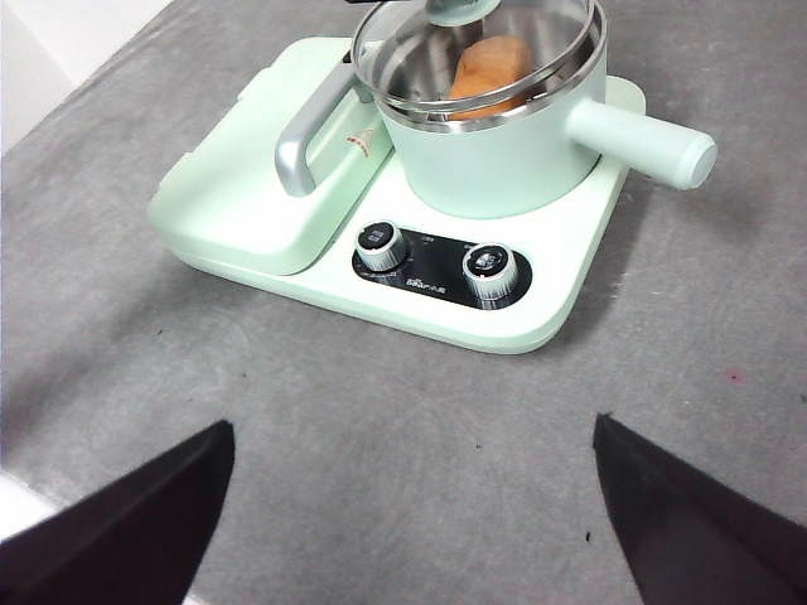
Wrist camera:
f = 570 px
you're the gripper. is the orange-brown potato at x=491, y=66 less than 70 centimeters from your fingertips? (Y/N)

Y

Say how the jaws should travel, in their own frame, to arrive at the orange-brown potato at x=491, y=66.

right: 5.1 centimeters, then up: 8.0 centimeters, then forward: 30.0 centimeters

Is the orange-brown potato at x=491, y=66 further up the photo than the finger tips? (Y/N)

Y

